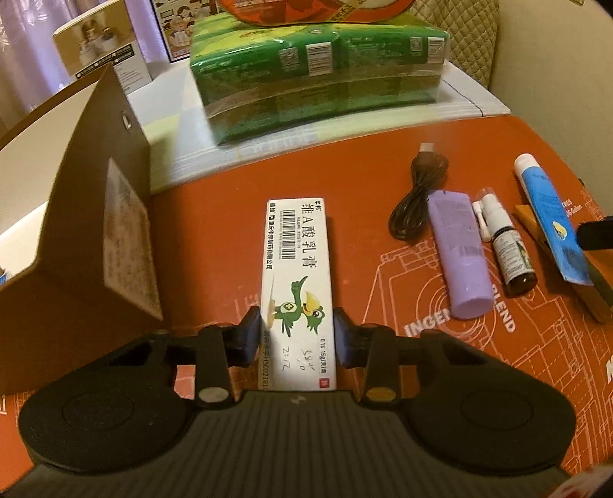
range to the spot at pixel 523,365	13.6cm.
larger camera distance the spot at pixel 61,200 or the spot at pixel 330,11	The spot at pixel 330,11.
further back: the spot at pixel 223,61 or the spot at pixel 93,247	The spot at pixel 223,61.
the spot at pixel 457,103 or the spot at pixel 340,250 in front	The spot at pixel 340,250.
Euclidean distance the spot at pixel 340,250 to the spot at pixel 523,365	16.0cm.
